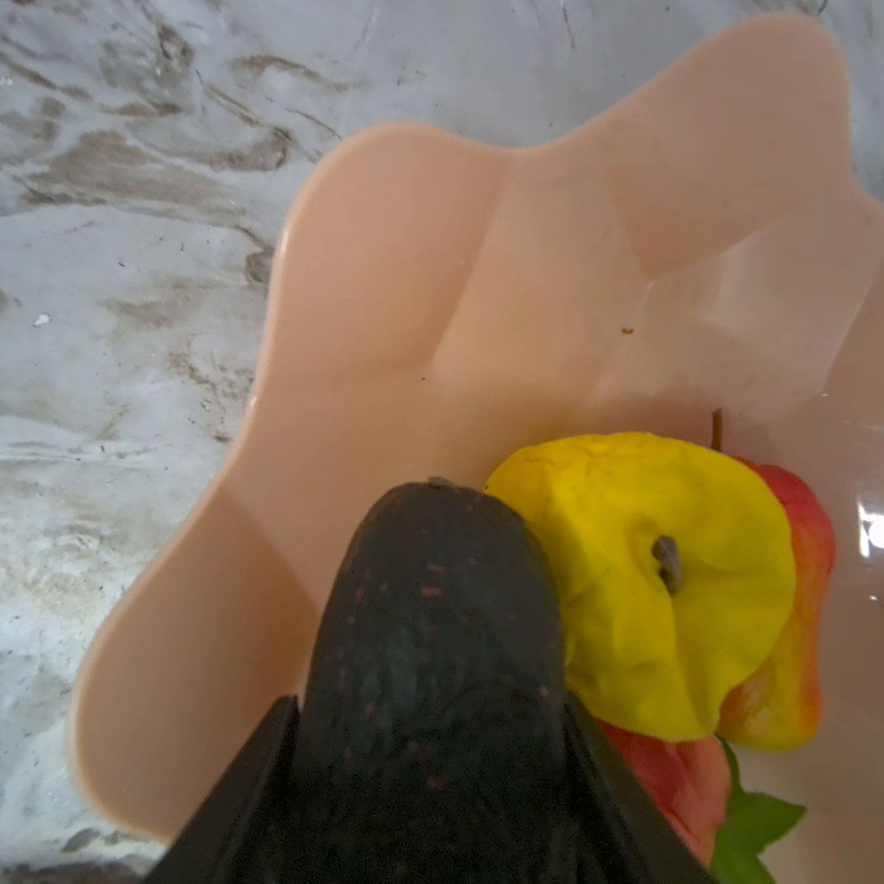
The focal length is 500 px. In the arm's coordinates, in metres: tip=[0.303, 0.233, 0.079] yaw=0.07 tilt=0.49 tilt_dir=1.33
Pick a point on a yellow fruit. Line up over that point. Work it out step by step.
Yellow fruit: at (664, 583)
Where the gripper would land: (420, 719)
Offset right in the picture ≈ 0.050 m
Offset up in the picture ≈ 0.022 m
Picture right, in the arm's axes = (cos(yaw), sin(yaw)) = (cos(0.07), sin(0.07)) = (0.998, 0.070)
Picture up, in the arm's axes = (-sin(yaw), cos(yaw)) = (-0.070, 0.998)
Move = offset right × picture right + offset up × picture up = 0.050 × (0.998, 0.070) + 0.022 × (-0.070, 0.998) = (0.048, 0.025) m
Goal = tip + move = (0.303, 0.233) + (0.048, 0.025) = (0.351, 0.258) m
Length of the move = √(0.048² + 0.025²) = 0.054 m
Already lined up (within 0.02 m)? 0.054 ≥ 0.02, so no
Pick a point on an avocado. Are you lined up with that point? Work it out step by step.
Avocado: at (434, 597)
Where the gripper would land: (420, 719)
Offset right in the picture ≈ 0.000 m
Offset up in the picture ≈ 0.027 m
Picture right, in the arm's axes = (cos(yaw), sin(yaw)) = (cos(0.07), sin(0.07)) = (0.998, 0.070)
Picture up, in the arm's axes = (-sin(yaw), cos(yaw)) = (-0.070, 0.998)
Move = offset right × picture right + offset up × picture up = 0.000 × (0.998, 0.070) + 0.027 × (-0.070, 0.998) = (-0.002, 0.027) m
Goal = tip + move = (0.303, 0.233) + (-0.002, 0.027) = (0.301, 0.260) m
Length of the move = √((-0.002)² + 0.027²) = 0.027 m
Lined up (within 0.02 m)? 0.027 ≥ 0.02, so no
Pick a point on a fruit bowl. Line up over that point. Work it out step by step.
Fruit bowl: at (494, 253)
Where the gripper would land: (420, 719)
Offset right in the picture ≈ 0.020 m
Offset up in the picture ≈ 0.089 m
Picture right, in the arm's axes = (cos(yaw), sin(yaw)) = (cos(0.07), sin(0.07)) = (0.998, 0.070)
Picture up, in the arm's axes = (-sin(yaw), cos(yaw)) = (-0.070, 0.998)
Move = offset right × picture right + offset up × picture up = 0.020 × (0.998, 0.070) + 0.089 × (-0.070, 0.998) = (0.014, 0.090) m
Goal = tip + move = (0.303, 0.233) + (0.014, 0.090) = (0.317, 0.323) m
Length of the move = √(0.014² + 0.090²) = 0.091 m
Already lined up (within 0.02 m)? 0.091 ≥ 0.02, so no
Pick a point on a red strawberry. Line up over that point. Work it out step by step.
Red strawberry: at (678, 772)
Where the gripper would land: (420, 719)
Offset right in the picture ≈ 0.062 m
Offset up in the picture ≈ -0.022 m
Picture right, in the arm's axes = (cos(yaw), sin(yaw)) = (cos(0.07), sin(0.07)) = (0.998, 0.070)
Picture up, in the arm's axes = (-sin(yaw), cos(yaw)) = (-0.070, 0.998)
Move = offset right × picture right + offset up × picture up = 0.062 × (0.998, 0.070) + (-0.022) × (-0.070, 0.998) = (0.063, -0.018) m
Goal = tip + move = (0.303, 0.233) + (0.063, -0.018) = (0.366, 0.215) m
Length of the move = √(0.063² + (-0.018)²) = 0.066 m
Already lined up (within 0.02 m)? 0.066 ≥ 0.02, so no
